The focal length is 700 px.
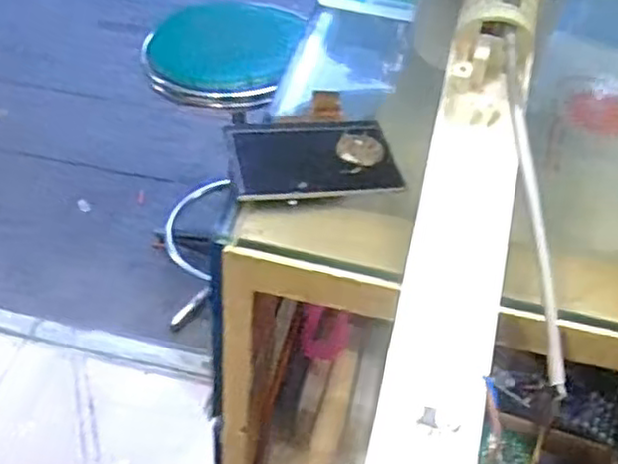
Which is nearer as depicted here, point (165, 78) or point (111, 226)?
point (165, 78)

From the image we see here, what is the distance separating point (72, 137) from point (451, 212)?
142.0cm

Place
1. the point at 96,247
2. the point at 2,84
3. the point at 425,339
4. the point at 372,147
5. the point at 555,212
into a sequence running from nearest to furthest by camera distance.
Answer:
the point at 425,339
the point at 372,147
the point at 555,212
the point at 2,84
the point at 96,247

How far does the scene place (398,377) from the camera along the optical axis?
0.329 m

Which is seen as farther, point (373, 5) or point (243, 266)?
point (373, 5)

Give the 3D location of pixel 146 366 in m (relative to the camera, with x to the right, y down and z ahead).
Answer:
(-0.330, 0.274, 1.414)

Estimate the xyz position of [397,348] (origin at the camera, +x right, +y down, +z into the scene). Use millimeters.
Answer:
(43, 56, 335)

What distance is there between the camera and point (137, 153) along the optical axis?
1.783 m

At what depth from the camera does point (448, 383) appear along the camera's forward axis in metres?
0.327

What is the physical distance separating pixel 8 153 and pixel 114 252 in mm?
374

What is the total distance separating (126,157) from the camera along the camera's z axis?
69.51 inches

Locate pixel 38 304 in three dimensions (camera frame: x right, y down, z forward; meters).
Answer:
(-0.603, 0.161, 1.552)

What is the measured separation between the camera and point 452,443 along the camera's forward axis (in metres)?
0.319

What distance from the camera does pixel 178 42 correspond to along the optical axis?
1285 mm

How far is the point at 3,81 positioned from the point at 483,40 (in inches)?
48.35

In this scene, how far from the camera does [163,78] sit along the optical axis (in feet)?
4.086

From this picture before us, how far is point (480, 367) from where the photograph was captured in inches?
12.92

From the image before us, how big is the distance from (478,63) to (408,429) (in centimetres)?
22.0

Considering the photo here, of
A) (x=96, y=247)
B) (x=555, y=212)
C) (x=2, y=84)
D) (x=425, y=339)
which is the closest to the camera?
(x=425, y=339)

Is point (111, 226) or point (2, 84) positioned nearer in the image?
point (2, 84)

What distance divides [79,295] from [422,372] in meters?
1.450

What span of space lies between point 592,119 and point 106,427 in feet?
3.205

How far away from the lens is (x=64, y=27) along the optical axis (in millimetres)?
1507
